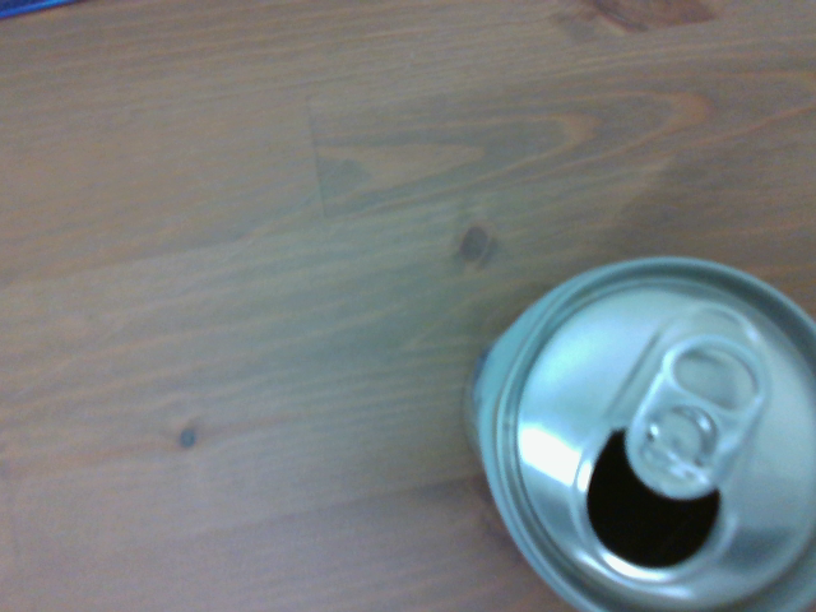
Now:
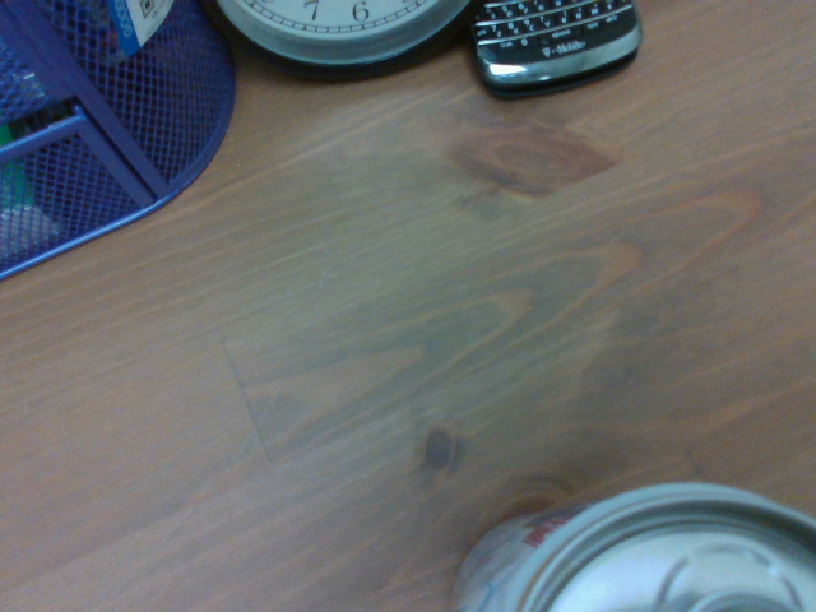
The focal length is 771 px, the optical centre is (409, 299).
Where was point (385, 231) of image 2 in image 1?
[477, 30]
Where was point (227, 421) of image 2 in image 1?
[295, 173]
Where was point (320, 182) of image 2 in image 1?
out of view
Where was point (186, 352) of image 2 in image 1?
[271, 102]
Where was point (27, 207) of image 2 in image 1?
out of view
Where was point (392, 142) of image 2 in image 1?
out of view
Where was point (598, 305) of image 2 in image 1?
[656, 149]
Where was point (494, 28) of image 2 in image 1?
out of view
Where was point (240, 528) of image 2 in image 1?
[289, 266]
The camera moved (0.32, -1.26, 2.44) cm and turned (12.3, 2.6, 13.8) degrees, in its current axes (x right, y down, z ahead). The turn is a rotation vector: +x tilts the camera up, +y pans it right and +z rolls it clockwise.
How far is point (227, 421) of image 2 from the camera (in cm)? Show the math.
Same point in image 1: (295, 173)
Lens distortion: small
Without the rotation = (295, 173) rotated by (-12.3, -2.6, -13.8) degrees = (253, 373)
Disparity in y = 373 - 421 = -48 px
Pixels from centre = 373 - 299 = 74 px
Depth = (focal length * move down - pixels from centre * move ahead) / disparity = (771 * (-1.26) - 74 * 2.44) / (-48) = (-971.46 - 180.56) / (-48) = -1152.02 / (-48) = 24.0 cm
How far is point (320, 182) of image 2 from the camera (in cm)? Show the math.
Same point in image 1: out of view, so can't triangulate
Estimated depth ~ 26.1 cm
